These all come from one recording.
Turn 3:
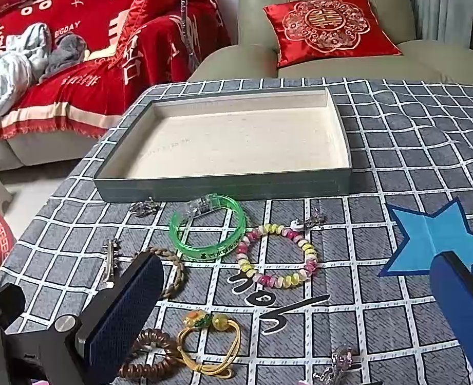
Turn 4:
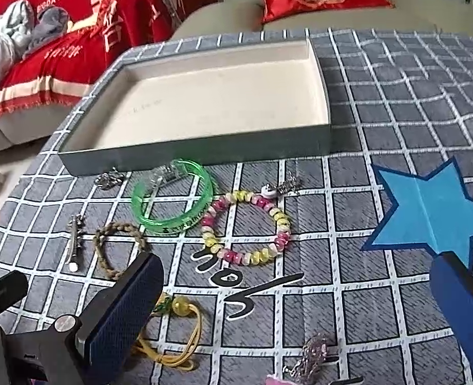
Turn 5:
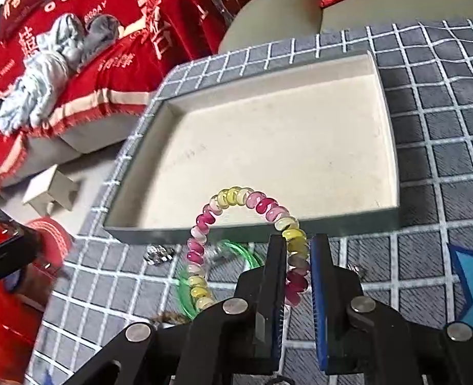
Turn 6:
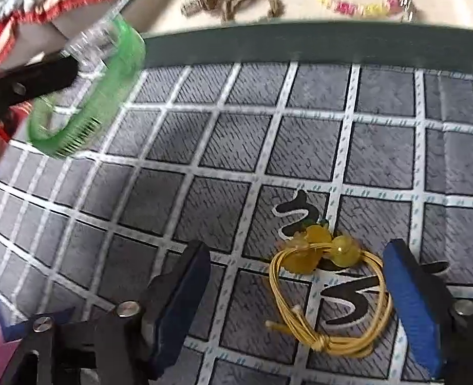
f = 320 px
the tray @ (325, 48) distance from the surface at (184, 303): 0.156 meters
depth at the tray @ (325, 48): 0.168 meters
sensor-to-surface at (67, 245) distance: 0.185 meters
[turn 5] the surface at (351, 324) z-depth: 0.070 meters
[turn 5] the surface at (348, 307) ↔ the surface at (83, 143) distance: 1.589 meters
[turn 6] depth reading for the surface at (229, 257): 0.147 meters
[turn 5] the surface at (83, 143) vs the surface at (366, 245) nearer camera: The surface at (366, 245)
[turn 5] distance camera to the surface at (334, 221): 0.217 meters
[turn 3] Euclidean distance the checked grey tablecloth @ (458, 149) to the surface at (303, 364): 0.322 meters
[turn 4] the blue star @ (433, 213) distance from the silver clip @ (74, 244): 0.311 meters
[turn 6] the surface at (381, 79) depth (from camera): 0.163 meters
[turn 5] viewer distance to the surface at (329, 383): 0.178 meters
